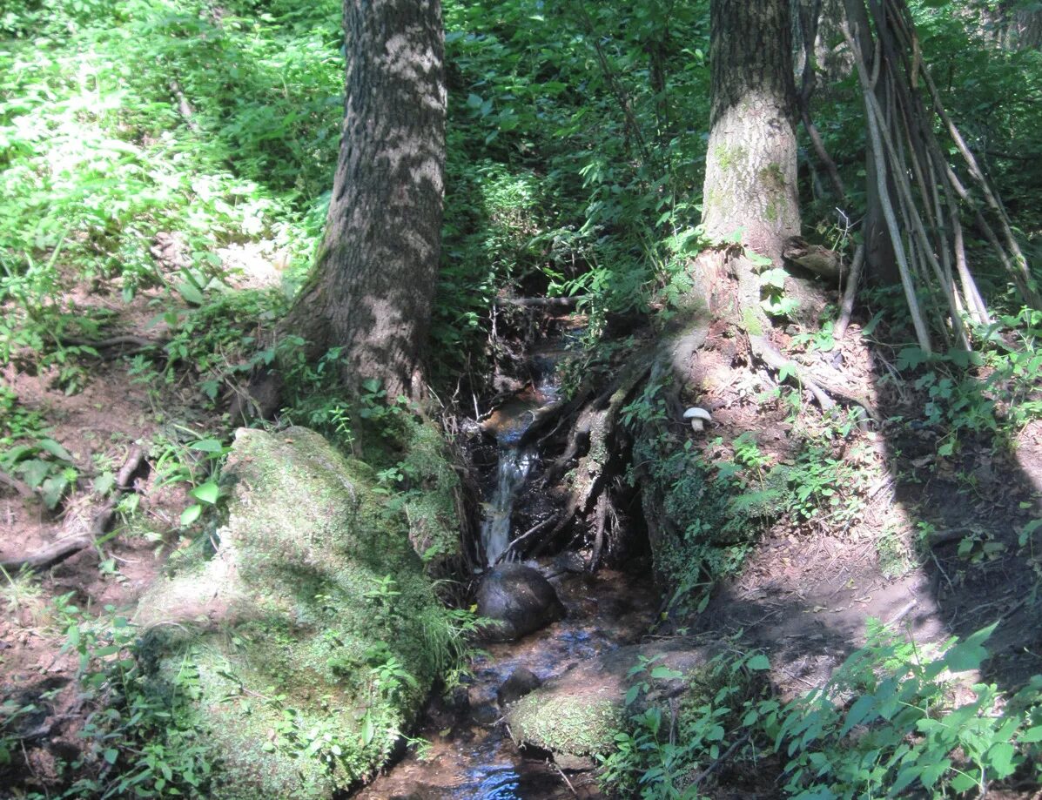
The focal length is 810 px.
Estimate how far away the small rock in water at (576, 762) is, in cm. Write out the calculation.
Endpoints: (553, 761), (595, 765)
True size ≈ 22.3 cm
Apparent size = √((595 - 553)² + (765 - 761)²) = 42 px
Depth = focal length · true size / apparent size = 810 · 22.3 / 42 = 430.1 cm
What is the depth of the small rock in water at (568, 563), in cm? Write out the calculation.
Endpoints: (554, 562), (586, 562)
True size ≈ 25.3 cm
Apparent size = 586 - 554 = 32 px
Depth = focal length · true size / apparent size = 810 · 25.3 / 32 = 640.4 cm
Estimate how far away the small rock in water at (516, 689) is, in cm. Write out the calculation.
Endpoints: (497, 701), (538, 677)
True size ≈ 29.3 cm
Apparent size = √((538 - 497)² + (701 - 677)²) = 48 px
Depth = focal length · true size / apparent size = 810 · 29.3 / 48 = 494.4 cm
